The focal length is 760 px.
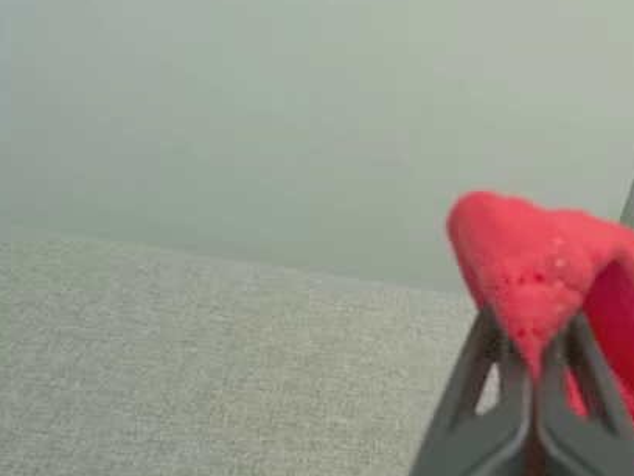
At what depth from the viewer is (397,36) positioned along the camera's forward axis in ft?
1.869

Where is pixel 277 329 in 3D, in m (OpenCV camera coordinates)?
(-0.016, 0.039, 0.342)

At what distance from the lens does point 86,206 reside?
0.632 metres

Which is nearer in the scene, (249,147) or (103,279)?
(103,279)

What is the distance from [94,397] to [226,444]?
2.01 inches

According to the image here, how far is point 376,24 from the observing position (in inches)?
22.24

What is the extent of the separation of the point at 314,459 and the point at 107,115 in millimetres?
389

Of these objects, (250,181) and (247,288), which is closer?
(247,288)

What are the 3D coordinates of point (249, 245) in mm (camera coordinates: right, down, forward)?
(-52, 6, 654)

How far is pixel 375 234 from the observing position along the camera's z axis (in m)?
0.655

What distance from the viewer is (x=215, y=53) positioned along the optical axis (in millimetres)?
574

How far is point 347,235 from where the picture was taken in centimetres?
65.4

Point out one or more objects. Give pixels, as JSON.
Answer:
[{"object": "garment", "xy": [530, 263]}]

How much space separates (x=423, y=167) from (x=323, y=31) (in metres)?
0.132

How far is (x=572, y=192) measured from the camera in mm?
639

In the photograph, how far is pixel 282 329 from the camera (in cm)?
34.2

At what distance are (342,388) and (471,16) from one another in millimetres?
354
